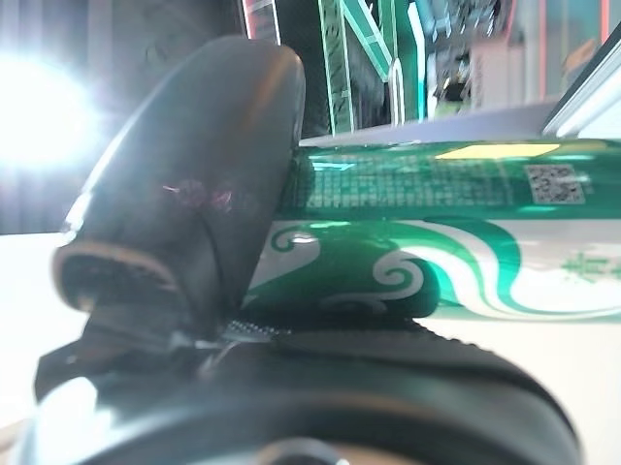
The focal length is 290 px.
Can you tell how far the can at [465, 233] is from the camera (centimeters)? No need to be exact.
~6 centimeters.
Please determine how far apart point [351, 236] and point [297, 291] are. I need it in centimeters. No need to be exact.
~2 centimeters.
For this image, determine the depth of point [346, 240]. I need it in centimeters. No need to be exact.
~6 centimeters.
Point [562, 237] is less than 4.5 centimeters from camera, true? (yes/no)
No.
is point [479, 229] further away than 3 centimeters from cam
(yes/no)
Yes.
